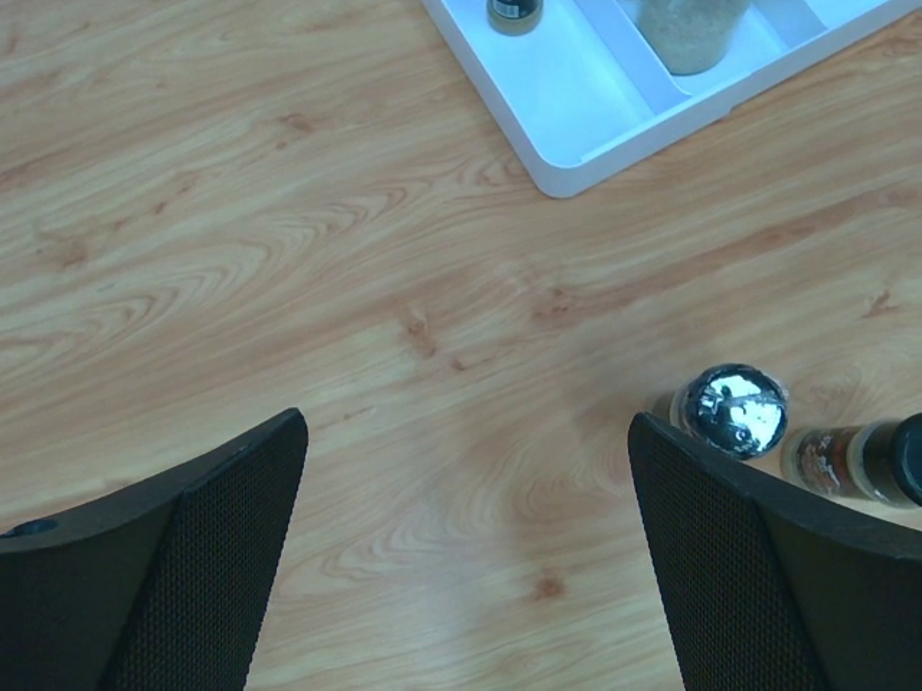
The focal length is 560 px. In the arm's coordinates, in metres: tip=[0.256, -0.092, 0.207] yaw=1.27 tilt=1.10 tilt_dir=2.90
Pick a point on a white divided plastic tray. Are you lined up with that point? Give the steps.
White divided plastic tray: pixel (584, 100)
Spot straight below the gripper: (501, 460)
Error right in the image: about 0.058 m
Error up in the image: about 0.240 m
Image right, in the arm's axes = (cos(yaw), sin(yaw)) = (cos(1.27), sin(1.27)) = (0.296, 0.955)
Image up, in the arm's axes = (-sin(yaw), cos(yaw)) = (-0.955, 0.296)
Move = error right * image right + error up * image up = 0.058 * (0.296, 0.955) + 0.240 * (-0.955, 0.296) = (-0.212, 0.126) m
Goal = tip + move = (0.256, -0.092) + (-0.212, 0.126) = (0.044, 0.034) m
Distance to move = sqrt((-0.212)^2 + 0.126^2) = 0.247 m
Lined up (within 0.02 m)? 0.247 >= 0.02, so no
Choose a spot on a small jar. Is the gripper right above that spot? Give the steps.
Small jar: pixel (689, 32)
Spot straight below the gripper: (501, 460)
Error right in the image: about 0.118 m
Error up in the image: about 0.254 m
Image right, in the arm's axes = (cos(yaw), sin(yaw)) = (cos(1.27), sin(1.27)) = (0.296, 0.955)
Image up, in the arm's axes = (-sin(yaw), cos(yaw)) = (-0.955, 0.296)
Move = error right * image right + error up * image up = 0.118 * (0.296, 0.955) + 0.254 * (-0.955, 0.296) = (-0.208, 0.188) m
Goal = tip + move = (0.256, -0.092) + (-0.208, 0.188) = (0.048, 0.096) m
Distance to move = sqrt((-0.208)^2 + 0.188^2) = 0.280 m
Lined up (within 0.02 m)? 0.280 >= 0.02, so no
